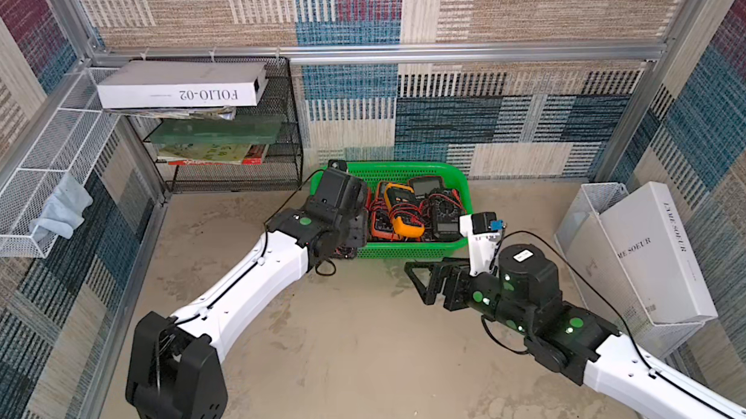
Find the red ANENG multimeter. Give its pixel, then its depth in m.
(421, 186), 1.092 m
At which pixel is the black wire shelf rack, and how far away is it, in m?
(286, 163), 1.030 m
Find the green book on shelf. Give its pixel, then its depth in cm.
(207, 139), 94.8 cm
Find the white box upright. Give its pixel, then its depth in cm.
(648, 238), 85.1 cm
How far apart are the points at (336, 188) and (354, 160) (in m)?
0.570
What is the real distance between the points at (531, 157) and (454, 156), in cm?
20.5
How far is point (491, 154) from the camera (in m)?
1.211
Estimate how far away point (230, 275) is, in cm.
54.1
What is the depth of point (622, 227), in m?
0.925
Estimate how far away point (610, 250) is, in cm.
87.9
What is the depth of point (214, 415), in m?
0.499
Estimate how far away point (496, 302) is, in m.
0.631
